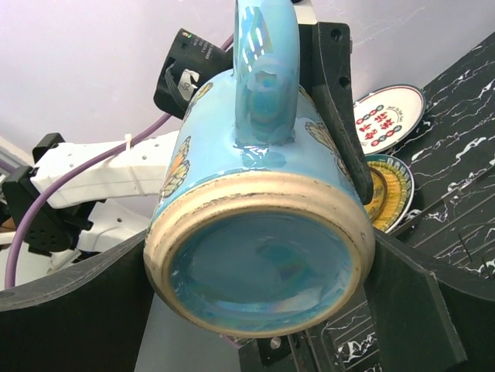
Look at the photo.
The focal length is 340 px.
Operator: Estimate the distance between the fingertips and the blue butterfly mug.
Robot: 0.040 m
